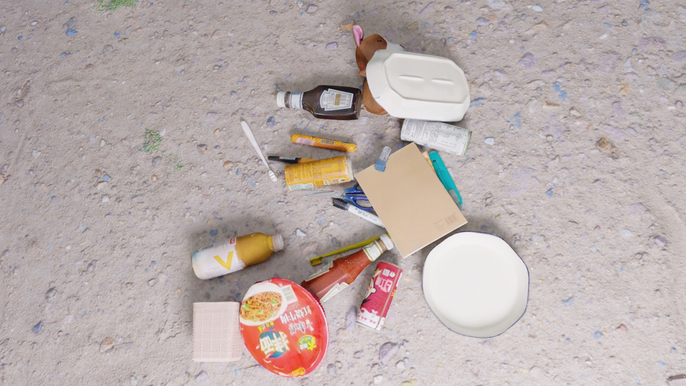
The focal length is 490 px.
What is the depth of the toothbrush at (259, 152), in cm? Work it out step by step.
Edges: (241, 120), (276, 181)
Real span parallel to the image plane ≈ 16.2 cm
Span in pixels = √((276 − 241)² + (181 − 120)²) = 70 px
Depth = focal length × real span / span in pixels = 490 × 16.2 / 70 = 113.4 cm
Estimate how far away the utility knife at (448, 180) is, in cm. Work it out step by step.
Edges: (431, 151), (462, 209)
Real span parallel to the image plane ≈ 14.1 cm
Span in pixels = √((462 − 431)² + (209 − 151)²) = 66 px
Depth = focal length × real span / span in pixels = 490 × 14.1 / 66 = 104.7 cm
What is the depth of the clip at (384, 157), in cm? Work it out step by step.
Edges: (387, 146), (378, 171)
Real span parallel to the image plane ≈ 5.6 cm
Span in pixels = √((387 − 378)² + (171 − 146)²) = 27 px
Depth = focal length × real span / span in pixels = 490 × 5.6 / 27 = 101.6 cm
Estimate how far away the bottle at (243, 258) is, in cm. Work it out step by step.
Edges: (192, 268), (282, 239)
Real span parallel to the image plane ≈ 19.8 cm
Span in pixels = √((282 − 192)² + (268 − 239)²) = 95 px
Depth = focal length × real span / span in pixels = 490 × 19.8 / 95 = 102.1 cm
